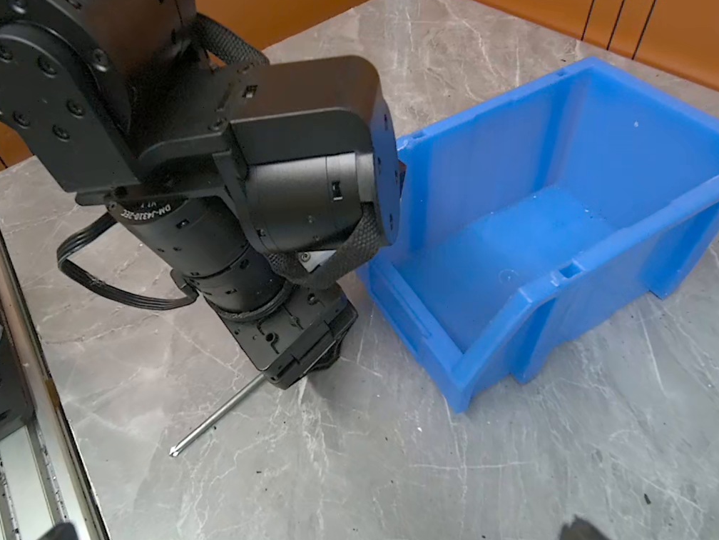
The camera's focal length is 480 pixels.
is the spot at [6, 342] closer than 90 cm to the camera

yes

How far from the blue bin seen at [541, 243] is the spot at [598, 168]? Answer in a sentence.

The spot at [598, 168] and the blue bin seen at [541, 243] are 7.5 cm apart.

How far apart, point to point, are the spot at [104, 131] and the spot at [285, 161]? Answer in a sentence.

From the spot at [104, 131] to the spot at [285, 161] it is 6.5 cm.

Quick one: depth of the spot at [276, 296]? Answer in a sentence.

The spot at [276, 296] has a depth from the camera of 28.1 cm.

